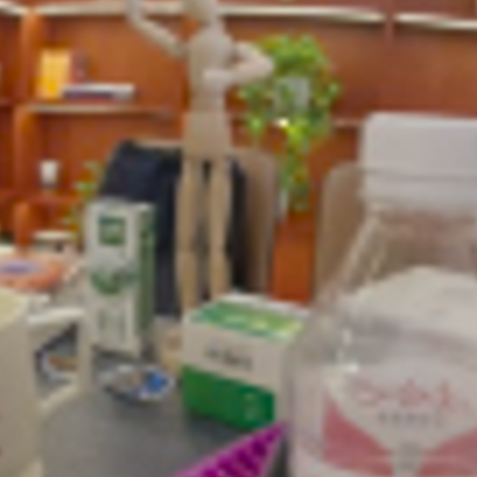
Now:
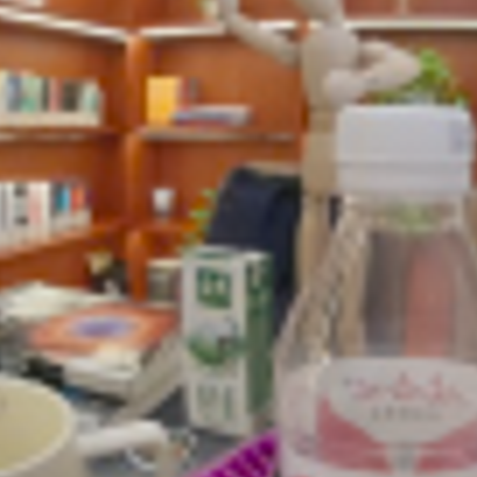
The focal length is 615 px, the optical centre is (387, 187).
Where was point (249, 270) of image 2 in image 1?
[139, 217]
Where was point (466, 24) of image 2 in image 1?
[346, 14]
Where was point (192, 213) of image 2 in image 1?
[76, 186]
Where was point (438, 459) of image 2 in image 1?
moved
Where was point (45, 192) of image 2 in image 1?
out of view
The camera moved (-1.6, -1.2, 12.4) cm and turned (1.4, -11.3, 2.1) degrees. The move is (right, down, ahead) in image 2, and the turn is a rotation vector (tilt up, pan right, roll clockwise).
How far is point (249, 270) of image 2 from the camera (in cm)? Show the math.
Match in image 1: (139, 217)
Lens distortion: too large to triangulate
Depth by eye: about 39.9 cm
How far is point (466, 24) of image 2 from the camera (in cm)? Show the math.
Match in image 1: (346, 14)
Lens distortion: small
Corrected for the turn = (346, 14) rotated by (-1.4, 11.3, -2.1) degrees = (462, 29)
Shift in y = 29 - 24 = 5 px, too small to triangulate
Depth by eye: about 224.8 cm
